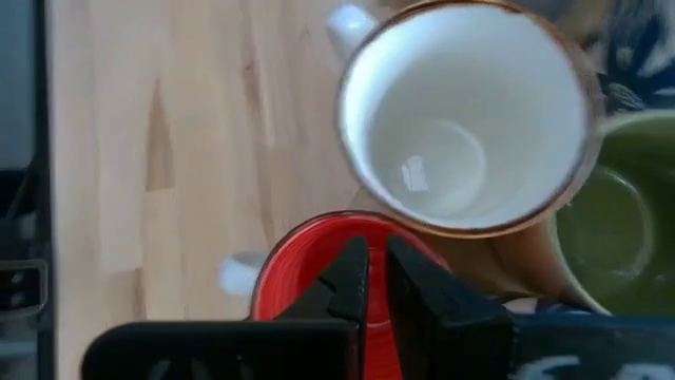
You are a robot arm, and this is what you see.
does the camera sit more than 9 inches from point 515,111 No.
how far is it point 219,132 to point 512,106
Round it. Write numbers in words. Ten inches.
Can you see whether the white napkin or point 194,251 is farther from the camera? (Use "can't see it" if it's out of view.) can't see it
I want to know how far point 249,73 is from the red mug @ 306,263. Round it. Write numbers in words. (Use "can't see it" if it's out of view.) Nine inches.
